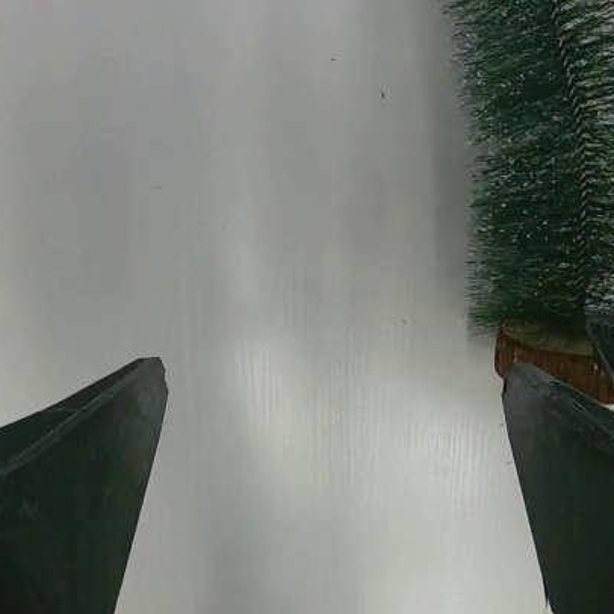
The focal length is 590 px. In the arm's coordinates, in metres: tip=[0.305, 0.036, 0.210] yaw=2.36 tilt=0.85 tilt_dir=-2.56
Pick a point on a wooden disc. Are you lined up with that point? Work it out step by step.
Wooden disc: pixel (572, 363)
Where the gripper would land if lowered vertically: (261, 323)
Gap right in the image ~ 0.151 m
Gap up in the image ~ -0.019 m
Image right, in the arm's axes = (cos(yaw), sin(yaw)) = (cos(2.36), sin(2.36)) = (-0.710, 0.704)
Image up, in the arm's axes = (-sin(yaw), cos(yaw)) = (-0.704, -0.710)
Move = gap right * image right + gap up * image up = 0.151 * (-0.710, 0.704) + (-0.019) * (-0.704, -0.710) = (-0.094, 0.120) m
Goal = tip + move = (0.305, 0.036) + (-0.094, 0.120) = (0.211, 0.156) m
Distance to move = sqrt((-0.094)**2 + 0.120**2) = 0.152 m
Lined up (within 0.02 m)? 0.152 >= 0.02, so no
